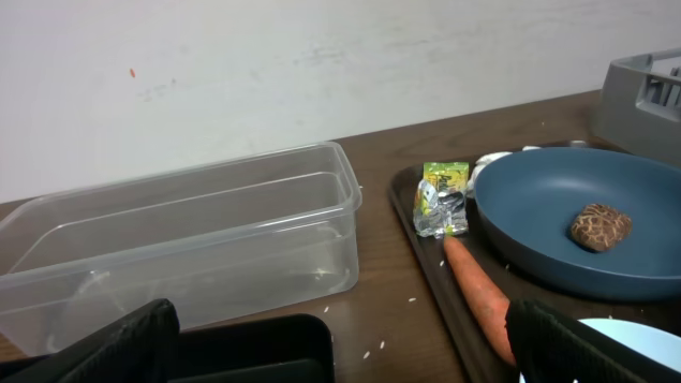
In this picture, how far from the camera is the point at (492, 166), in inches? That's 15in.
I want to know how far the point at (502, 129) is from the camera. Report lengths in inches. Close to 22in.
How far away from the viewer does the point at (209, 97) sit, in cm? Its depth is about 56cm.
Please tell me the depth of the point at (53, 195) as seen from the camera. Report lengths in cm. Estimated at 35cm.
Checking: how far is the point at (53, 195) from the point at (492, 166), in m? Estimated: 0.46m.
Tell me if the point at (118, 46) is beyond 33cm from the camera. Yes
